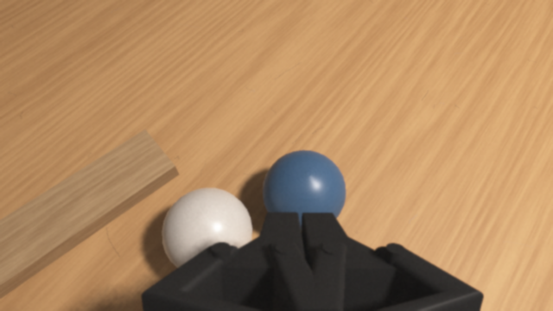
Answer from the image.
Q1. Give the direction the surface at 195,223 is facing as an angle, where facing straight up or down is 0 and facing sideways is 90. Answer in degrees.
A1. Around 9°.

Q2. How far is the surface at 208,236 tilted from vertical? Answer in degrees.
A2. Around 67°.

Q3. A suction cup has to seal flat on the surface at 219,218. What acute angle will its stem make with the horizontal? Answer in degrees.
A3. Around 68°.

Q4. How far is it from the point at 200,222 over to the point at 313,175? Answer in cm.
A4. Around 5.1 centimetres.

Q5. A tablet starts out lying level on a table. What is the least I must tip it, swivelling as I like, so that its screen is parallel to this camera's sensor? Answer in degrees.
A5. Around 28°.

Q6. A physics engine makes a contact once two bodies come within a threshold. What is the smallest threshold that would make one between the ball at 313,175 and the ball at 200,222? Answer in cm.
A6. Around 0.9 centimetres.

